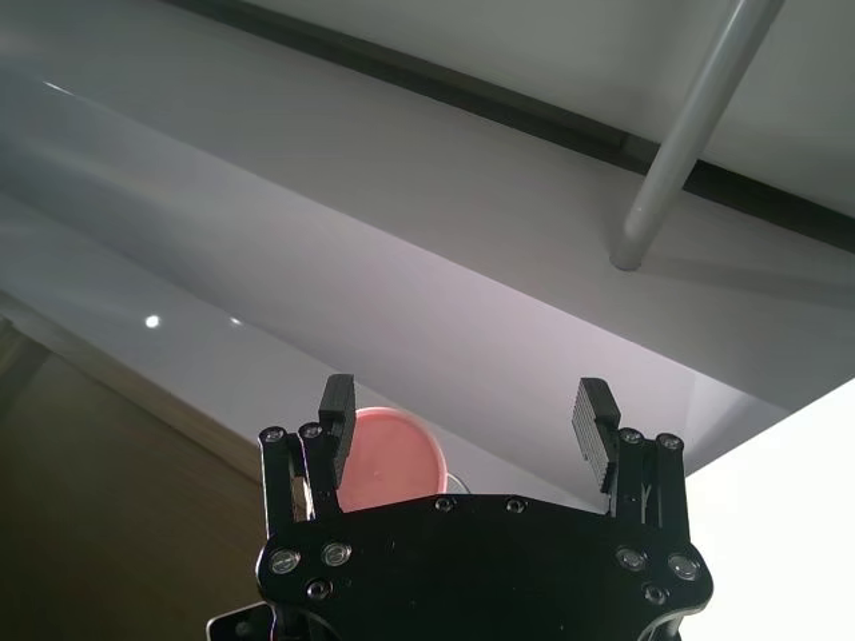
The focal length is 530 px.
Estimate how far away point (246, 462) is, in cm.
117.0
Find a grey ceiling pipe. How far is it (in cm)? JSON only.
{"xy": [681, 134], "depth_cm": 61.6}
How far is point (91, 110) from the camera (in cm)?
93.1
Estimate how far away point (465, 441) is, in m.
1.181
